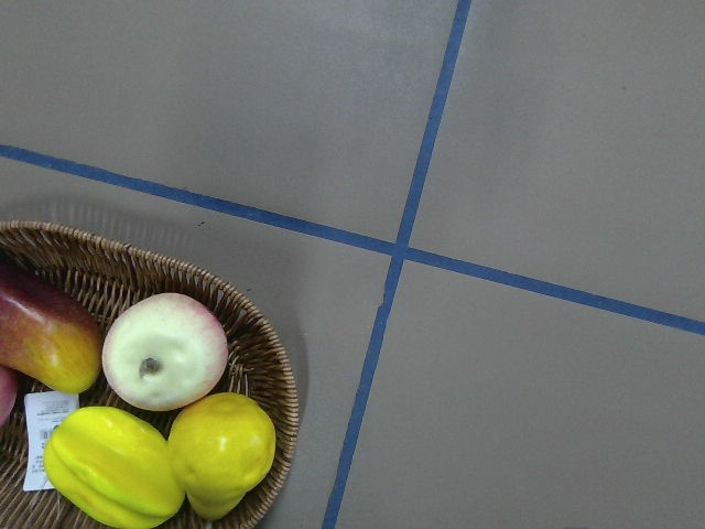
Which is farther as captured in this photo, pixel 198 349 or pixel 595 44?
pixel 595 44

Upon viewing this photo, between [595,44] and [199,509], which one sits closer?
[199,509]

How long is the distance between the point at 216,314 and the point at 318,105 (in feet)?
0.604

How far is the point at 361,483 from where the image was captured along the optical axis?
0.412 m

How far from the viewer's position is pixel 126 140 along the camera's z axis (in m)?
0.406

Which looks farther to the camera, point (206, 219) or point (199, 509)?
point (206, 219)

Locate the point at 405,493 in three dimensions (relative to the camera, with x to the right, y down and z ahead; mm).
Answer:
(42, 186, 412)

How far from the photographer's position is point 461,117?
1.333 ft

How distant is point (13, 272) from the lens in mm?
366

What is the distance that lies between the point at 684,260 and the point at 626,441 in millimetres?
153

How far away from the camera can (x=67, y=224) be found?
405 mm

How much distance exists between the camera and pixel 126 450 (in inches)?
13.58

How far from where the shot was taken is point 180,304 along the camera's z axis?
34.8 centimetres

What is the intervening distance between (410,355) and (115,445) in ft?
0.731

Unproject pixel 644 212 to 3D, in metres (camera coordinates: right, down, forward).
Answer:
(0.233, -0.041, 0.408)

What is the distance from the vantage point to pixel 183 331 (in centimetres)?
33.3

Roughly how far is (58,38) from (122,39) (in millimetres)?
51

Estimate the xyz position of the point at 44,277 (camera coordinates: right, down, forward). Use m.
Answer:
(-0.239, 0.011, 0.393)

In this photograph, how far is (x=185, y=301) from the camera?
1.169 feet

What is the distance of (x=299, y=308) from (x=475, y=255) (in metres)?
0.148

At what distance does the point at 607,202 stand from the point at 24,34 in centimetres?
48.5
